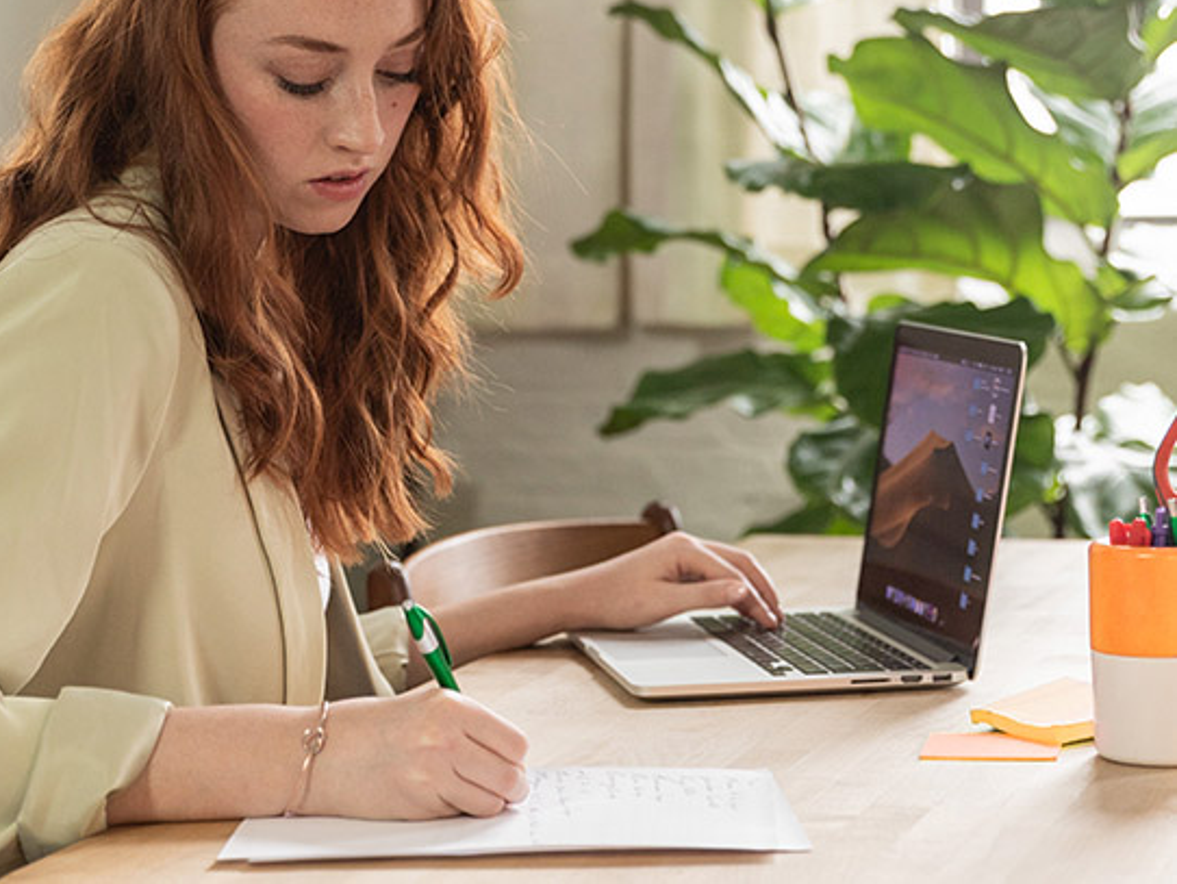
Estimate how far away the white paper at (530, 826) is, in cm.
102.9
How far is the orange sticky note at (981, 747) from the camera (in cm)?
122.5
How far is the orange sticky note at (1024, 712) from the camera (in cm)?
127.9
